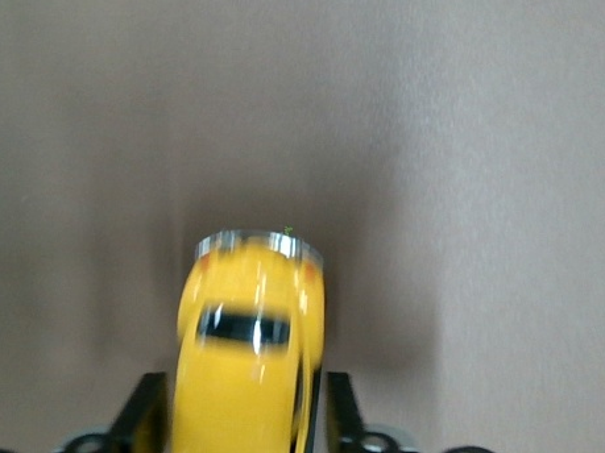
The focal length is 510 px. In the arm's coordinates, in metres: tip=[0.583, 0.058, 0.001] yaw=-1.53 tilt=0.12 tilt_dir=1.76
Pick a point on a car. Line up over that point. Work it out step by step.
Car: pixel (251, 321)
Going straight down, the gripper lands at: (244, 398)
Error right in the picture ≈ 0.008 m
Error up in the picture ≈ 0.036 m
Picture right, in the arm's axes = (cos(yaw), sin(yaw)) = (cos(-1.53), sin(-1.53)) = (0.041, -0.999)
Picture up, in the arm's axes = (-sin(yaw), cos(yaw)) = (0.999, 0.041)
Move = error right × picture right + error up × picture up = 0.008 × (0.041, -0.999) + 0.036 × (0.999, 0.041) = (0.036, -0.007) m
New position = tip + move = (0.583, 0.058) + (0.036, -0.007) = (0.619, 0.051) m
Distance to move = √(0.036² + (-0.007)²) = 0.037 m
Lined up to begin with (within 0.02 m)? 0.037 ≥ 0.02, so no
